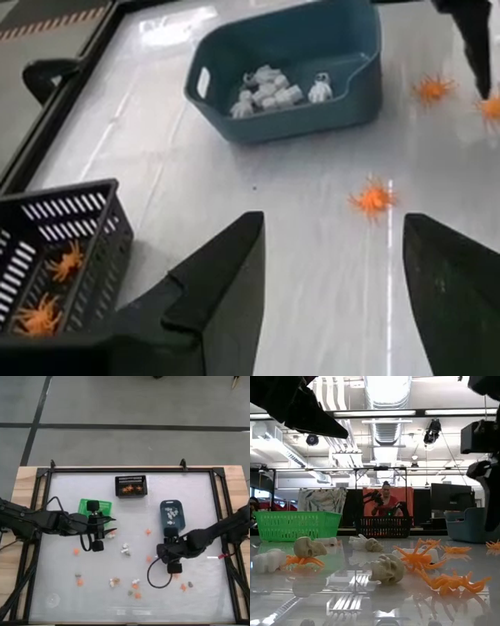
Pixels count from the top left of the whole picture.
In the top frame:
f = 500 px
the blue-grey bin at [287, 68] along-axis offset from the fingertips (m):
0.348
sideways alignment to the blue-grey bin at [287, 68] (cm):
left by 1.5
